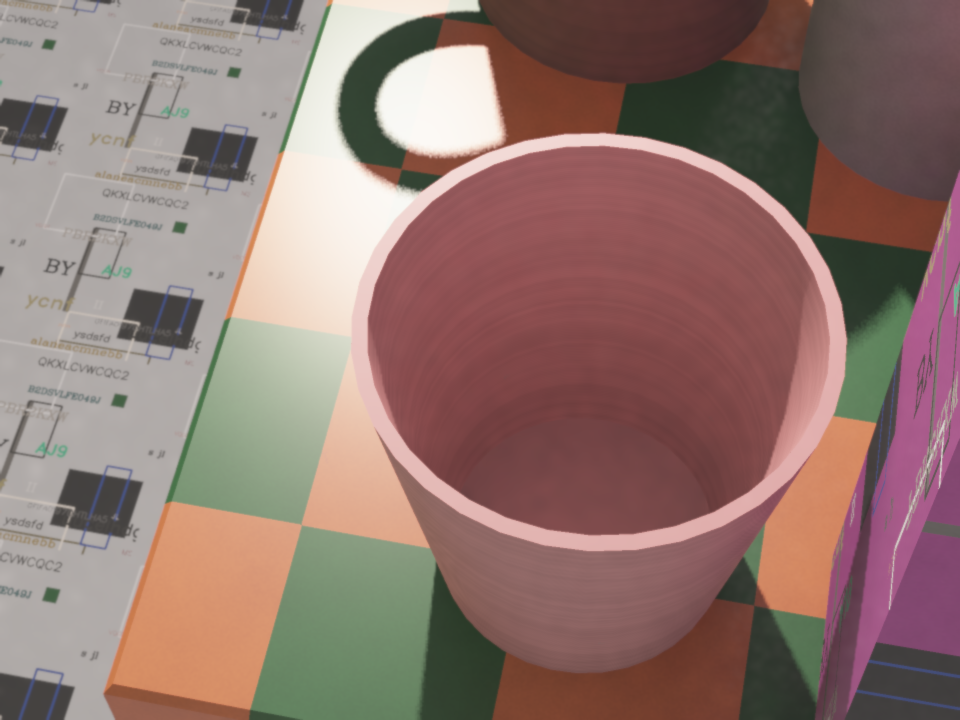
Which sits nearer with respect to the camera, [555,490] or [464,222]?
[464,222]

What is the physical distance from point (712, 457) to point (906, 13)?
0.357 ft

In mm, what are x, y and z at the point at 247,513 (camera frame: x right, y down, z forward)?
(-53, 35, 433)

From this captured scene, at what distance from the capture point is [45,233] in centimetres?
153.9

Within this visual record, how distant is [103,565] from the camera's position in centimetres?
138.3

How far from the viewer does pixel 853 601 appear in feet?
1.194

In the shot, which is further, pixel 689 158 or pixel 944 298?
pixel 689 158

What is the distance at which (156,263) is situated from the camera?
152.2 centimetres

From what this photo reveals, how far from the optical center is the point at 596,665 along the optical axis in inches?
15.97

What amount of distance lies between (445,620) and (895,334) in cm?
12.9

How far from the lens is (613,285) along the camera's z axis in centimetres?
40.6

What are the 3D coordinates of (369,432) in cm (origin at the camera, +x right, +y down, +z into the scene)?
(-2.6, 1.7, 44.3)

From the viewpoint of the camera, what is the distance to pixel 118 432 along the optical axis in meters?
1.441

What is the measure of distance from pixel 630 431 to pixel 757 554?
0.040 metres

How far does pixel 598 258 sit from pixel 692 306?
0.87 inches

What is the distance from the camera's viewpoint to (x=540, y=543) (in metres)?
0.331

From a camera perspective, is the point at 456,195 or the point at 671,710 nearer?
the point at 456,195

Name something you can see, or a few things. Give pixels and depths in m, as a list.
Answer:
- cup (595, 385): 0.431 m
